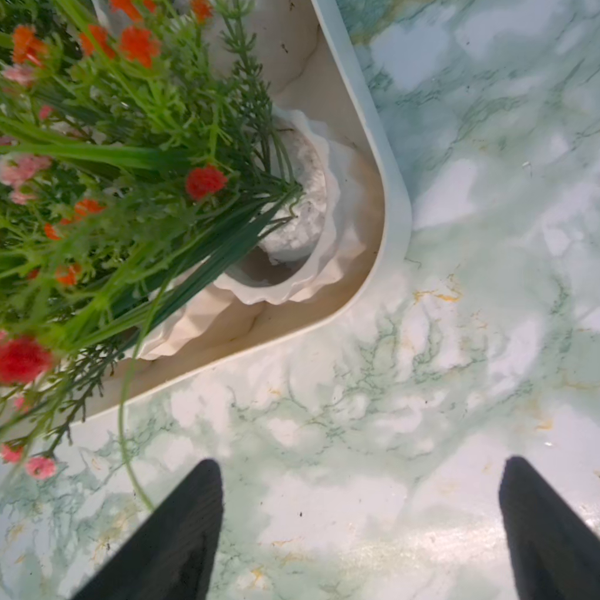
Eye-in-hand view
The potted gypsophila located at x=84, y=174 lies roughly 11.1 cm from the fingertips.
Measured against the claw, the white pot located at x=260, y=280 lies left.
The axial distance from the jaws to the white pot located at x=260, y=280 is 9.5 cm.
